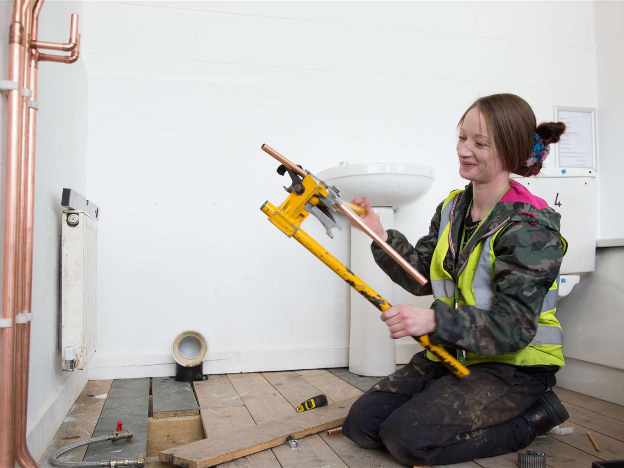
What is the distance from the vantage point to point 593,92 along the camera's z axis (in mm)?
3029

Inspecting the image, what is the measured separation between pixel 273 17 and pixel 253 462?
200cm

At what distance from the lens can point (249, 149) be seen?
250 cm

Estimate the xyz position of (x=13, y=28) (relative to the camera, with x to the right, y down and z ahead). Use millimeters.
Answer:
(-594, -408, 1082)

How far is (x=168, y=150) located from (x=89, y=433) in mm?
1271

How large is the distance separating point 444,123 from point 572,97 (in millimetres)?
797

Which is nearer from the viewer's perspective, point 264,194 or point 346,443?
point 346,443

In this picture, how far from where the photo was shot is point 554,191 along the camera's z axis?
7.46 feet

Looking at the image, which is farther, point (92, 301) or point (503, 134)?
point (92, 301)

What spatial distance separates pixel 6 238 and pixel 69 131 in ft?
3.11

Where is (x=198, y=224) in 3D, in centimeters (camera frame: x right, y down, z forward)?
(-51, -4, 243)

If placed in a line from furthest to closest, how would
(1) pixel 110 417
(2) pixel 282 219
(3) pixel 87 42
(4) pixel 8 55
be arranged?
(3) pixel 87 42 → (1) pixel 110 417 → (2) pixel 282 219 → (4) pixel 8 55

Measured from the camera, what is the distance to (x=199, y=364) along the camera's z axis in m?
2.30

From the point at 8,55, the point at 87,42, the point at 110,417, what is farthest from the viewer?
the point at 87,42

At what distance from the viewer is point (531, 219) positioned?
1.35 metres

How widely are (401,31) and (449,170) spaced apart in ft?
2.45

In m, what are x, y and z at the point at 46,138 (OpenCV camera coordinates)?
(-0.75, -0.27, 1.53)

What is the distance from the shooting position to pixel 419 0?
2.79m

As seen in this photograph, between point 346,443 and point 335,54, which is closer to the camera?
point 346,443

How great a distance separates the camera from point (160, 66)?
2.43 meters

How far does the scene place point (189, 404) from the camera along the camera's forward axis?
6.18 feet

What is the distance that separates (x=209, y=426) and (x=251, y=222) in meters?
1.06

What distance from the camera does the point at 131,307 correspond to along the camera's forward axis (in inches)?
92.0
